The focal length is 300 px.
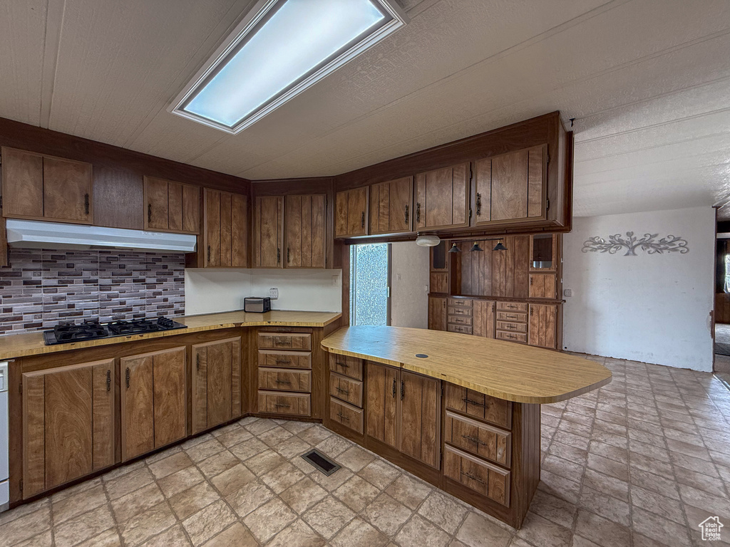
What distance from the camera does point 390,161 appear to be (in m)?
2.57

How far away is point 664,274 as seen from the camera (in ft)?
15.1

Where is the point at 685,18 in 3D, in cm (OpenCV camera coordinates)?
(119, -95, 111)

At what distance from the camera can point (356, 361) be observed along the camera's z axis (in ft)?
7.80

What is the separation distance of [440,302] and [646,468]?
366 cm

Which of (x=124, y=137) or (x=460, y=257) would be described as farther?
(x=460, y=257)

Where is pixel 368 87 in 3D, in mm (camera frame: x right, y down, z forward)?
(20, -969, 1542)

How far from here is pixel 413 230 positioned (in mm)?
2420

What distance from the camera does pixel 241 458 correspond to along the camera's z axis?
2.24 m

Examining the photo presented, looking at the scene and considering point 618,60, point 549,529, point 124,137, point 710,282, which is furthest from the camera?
point 710,282

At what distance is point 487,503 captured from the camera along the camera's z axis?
1736 millimetres

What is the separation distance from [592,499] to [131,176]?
4071mm

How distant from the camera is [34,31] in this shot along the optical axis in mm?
1193

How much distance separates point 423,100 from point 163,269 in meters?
2.72

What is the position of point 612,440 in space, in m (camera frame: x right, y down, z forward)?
(2.15, 1.46, 2.59)

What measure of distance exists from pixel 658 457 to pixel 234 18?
12.8 feet

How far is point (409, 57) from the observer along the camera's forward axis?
1.32m

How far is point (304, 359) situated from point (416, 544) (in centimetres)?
157

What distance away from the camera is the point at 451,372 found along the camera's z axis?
5.64ft

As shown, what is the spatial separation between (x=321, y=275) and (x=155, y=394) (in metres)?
1.79

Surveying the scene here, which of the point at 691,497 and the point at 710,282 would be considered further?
the point at 710,282

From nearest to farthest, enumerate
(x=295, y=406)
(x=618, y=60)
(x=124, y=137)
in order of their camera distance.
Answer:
(x=618, y=60), (x=124, y=137), (x=295, y=406)

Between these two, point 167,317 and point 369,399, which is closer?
point 369,399
